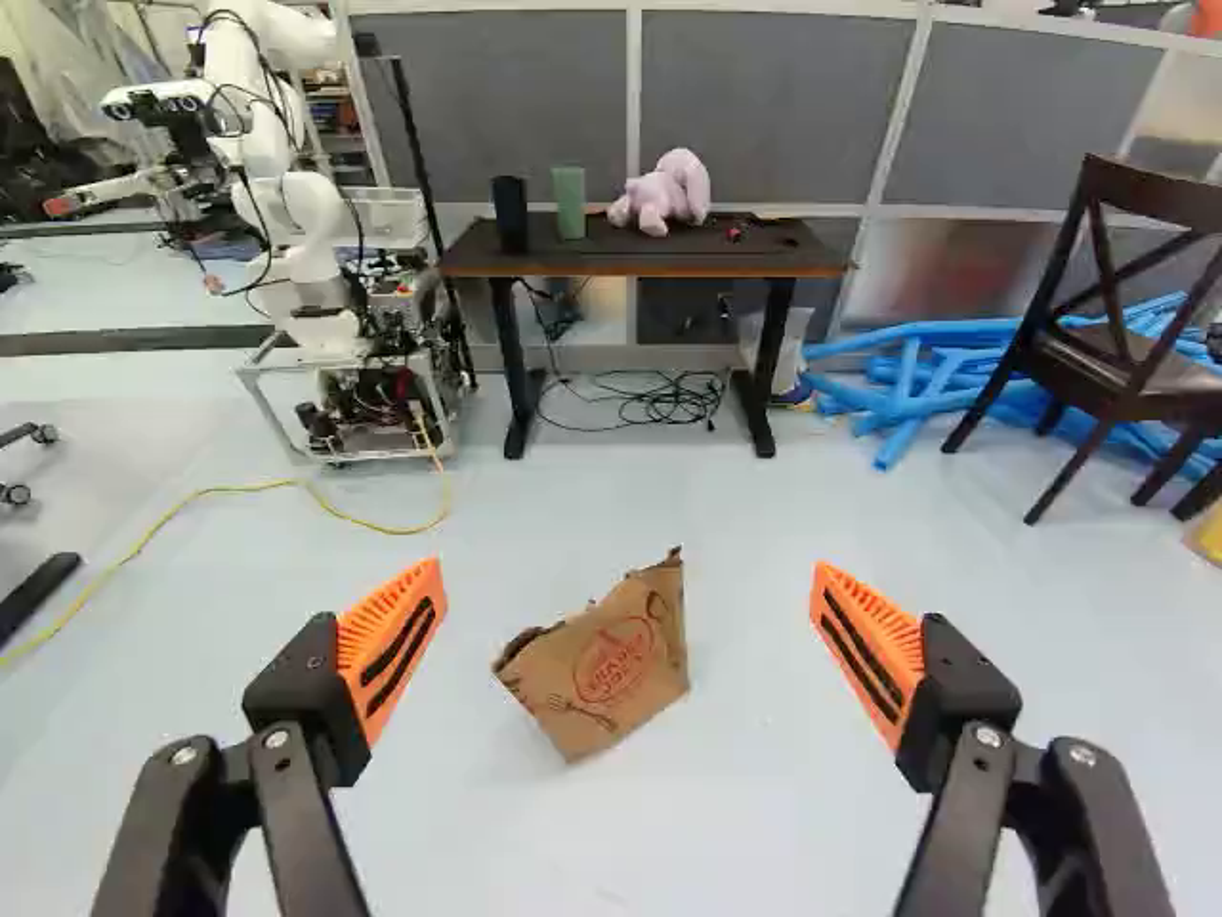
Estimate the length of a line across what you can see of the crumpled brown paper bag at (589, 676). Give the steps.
Physical span ≈ 32.2 cm
Opposite edges: (528, 711), (682, 624)
Span in the image = sqrt((682 - 528)^2 + (711 - 624)^2) = 177 px
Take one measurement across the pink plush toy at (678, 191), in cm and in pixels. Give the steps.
Physical span ≈ 25.8 cm
Opposite edges: (636, 221), (706, 172)
Span in the image = sqrt((706 - 636)^2 + (221 - 172)^2) = 85 px
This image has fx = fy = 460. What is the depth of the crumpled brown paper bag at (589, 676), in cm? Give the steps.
Depth = focal length * physical span / span in the image = 460 * 32.2 / 177 = 83.7 cm
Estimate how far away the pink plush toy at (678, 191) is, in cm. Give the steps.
Depth = focal length * physical span / span in the image = 460 * 25.8 / 85 = 139.6 cm
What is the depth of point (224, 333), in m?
2.338
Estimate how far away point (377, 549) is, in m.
1.263
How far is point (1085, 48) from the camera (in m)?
1.353
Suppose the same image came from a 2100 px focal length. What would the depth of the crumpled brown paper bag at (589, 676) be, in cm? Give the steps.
Depth = focal length * physical span / span in the image = 2100 * 32.2 / 177 = 382.0 cm
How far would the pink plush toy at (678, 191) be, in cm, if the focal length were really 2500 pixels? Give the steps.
Depth = focal length * physical span / span in the image = 2500 * 25.8 / 85 = 758.8 cm
